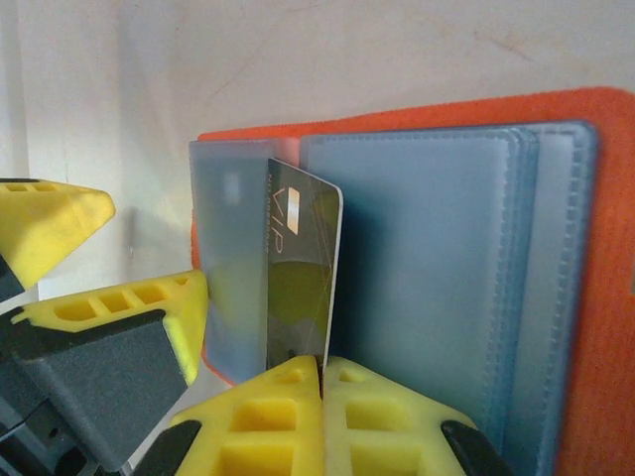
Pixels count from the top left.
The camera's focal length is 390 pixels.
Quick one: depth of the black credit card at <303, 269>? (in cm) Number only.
10.2
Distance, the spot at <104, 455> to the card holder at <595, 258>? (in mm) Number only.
145
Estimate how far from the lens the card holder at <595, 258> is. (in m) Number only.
0.067
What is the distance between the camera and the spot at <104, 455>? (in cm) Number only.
12.3
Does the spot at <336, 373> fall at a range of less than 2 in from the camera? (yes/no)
no
